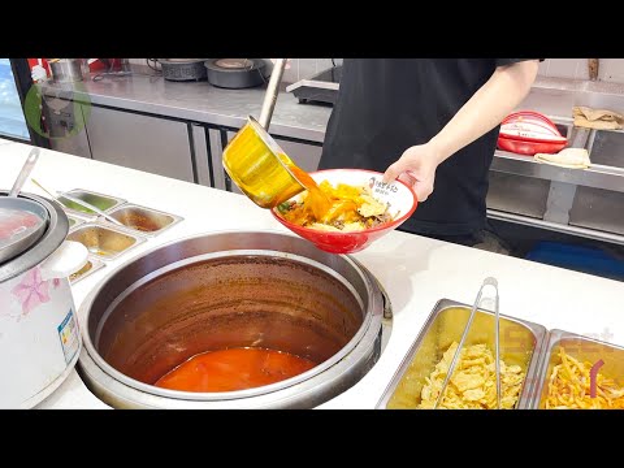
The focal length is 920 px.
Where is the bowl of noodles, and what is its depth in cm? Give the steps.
Pixel: (346, 209)
Opposite edges: (276, 217), (416, 200)
Apparent span = √((416 - 276)² + (217 - 200)²) = 141 px
Physical span ≈ 19.2 cm
Depth = focal length · physical span / apparent span = 920 · 19.2 / 141 = 125.3 cm
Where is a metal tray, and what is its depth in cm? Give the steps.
Pixel: (451, 330)
Opposite edges: (384, 391), (546, 330)
Apparent span = √((546 - 384)² + (391 - 330)²) = 173 px
Physical span ≈ 22.8 cm
Depth = focal length · physical span / apparent span = 920 · 22.8 / 173 = 121.2 cm
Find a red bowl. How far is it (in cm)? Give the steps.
Pixel: (363, 237)
Opposite edges: (293, 232), (412, 190)
Apparent span = √((412 - 293)² + (232 - 190)²) = 126 px
Physical span ≈ 17.5 cm
Depth = focal length · physical span / apparent span = 920 · 17.5 / 126 = 127.8 cm
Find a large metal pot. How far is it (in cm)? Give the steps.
Pixel: (232, 315)
Opposite edges: (83, 330), (382, 307)
Apparent span = √((382 - 83)² + (330 - 307)²) = 300 px
Physical span ≈ 45.6 cm
Depth = focal length · physical span / apparent span = 920 · 45.6 / 300 = 139.8 cm
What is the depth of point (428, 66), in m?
1.524
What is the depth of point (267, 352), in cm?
144.9
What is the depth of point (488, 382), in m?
1.171
